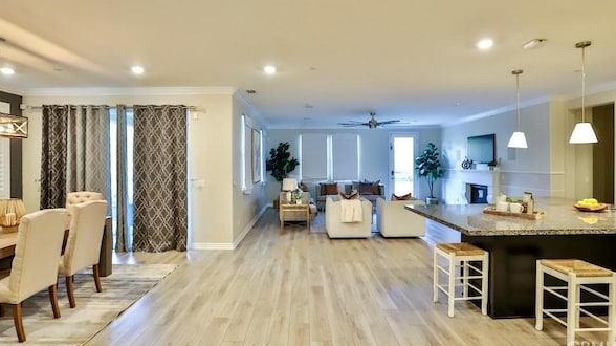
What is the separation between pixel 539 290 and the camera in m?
3.02

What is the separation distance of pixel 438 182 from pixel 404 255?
23.4 feet

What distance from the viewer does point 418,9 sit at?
289cm

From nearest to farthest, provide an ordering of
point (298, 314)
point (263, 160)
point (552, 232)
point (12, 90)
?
point (552, 232) → point (298, 314) → point (12, 90) → point (263, 160)

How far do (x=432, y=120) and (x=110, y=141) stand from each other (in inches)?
314

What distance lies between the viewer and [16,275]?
2803 millimetres

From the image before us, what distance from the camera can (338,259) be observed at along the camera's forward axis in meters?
5.35

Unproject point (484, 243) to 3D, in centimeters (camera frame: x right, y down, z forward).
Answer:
(160, 64, 340)

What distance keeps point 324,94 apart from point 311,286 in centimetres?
343

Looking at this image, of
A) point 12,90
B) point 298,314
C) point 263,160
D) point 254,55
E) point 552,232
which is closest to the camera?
point 552,232

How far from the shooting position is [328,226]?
6936 mm

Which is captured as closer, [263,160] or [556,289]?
[556,289]

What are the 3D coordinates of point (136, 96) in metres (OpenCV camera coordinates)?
(-2.72, -1.21, 5.86)

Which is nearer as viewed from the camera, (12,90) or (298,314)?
(298,314)

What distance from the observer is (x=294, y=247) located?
19.9 feet

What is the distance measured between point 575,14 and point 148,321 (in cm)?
439

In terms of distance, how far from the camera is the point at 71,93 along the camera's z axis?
5.84 m

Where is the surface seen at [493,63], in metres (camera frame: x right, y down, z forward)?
(2.21, -1.30, 4.44)

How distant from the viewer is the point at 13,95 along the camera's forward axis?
562cm

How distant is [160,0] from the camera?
270 cm

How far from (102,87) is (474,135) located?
8.40m

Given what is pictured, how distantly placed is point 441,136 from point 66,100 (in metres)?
10.2

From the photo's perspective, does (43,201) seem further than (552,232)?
Yes
